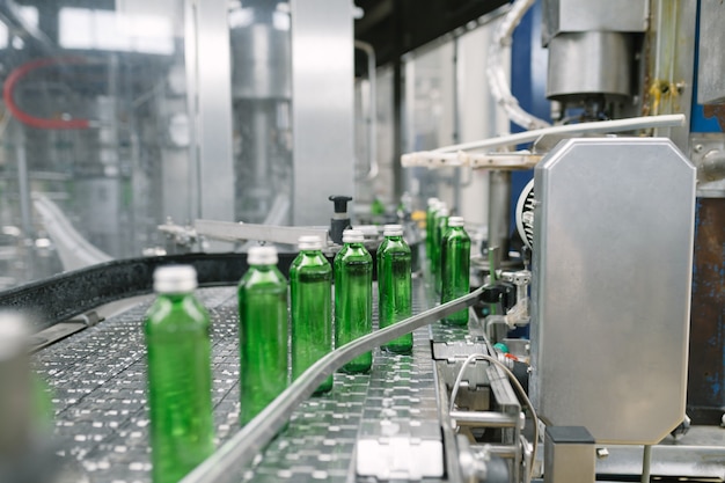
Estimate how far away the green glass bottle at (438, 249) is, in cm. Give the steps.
Opposite edges: (444, 203), (434, 290)
Real size ≈ 28.5 cm
Size in the image = √((444 - 434)² + (290 - 203)²) = 88 px
Focal length ≈ 580 px
Distance from the camera = focal length · real size / size in the image = 580 · 28.5 / 88 = 187.8 cm
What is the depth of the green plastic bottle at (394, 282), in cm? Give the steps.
Opposite edges: (393, 224), (397, 353)
Real size ≈ 28.2 cm
Size in the image = √((397 - 393)² + (353 - 224)²) = 129 px
Distance from the camera = focal length · real size / size in the image = 580 · 28.2 / 129 = 126.8 cm
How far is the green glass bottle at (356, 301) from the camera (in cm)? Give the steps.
Opposite edges: (352, 229), (352, 373)
Real size ≈ 28.0 cm
Size in the image = 373 - 229 = 144 px
Distance from the camera = focal length · real size / size in the image = 580 · 28.0 / 144 = 112.8 cm
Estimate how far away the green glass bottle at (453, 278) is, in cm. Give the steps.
Opposite edges: (457, 216), (454, 326)
Real size ≈ 28.5 cm
Size in the image = √((457 - 454)² + (326 - 216)²) = 110 px
Distance from the camera = focal length · real size / size in the image = 580 · 28.5 / 110 = 150.3 cm
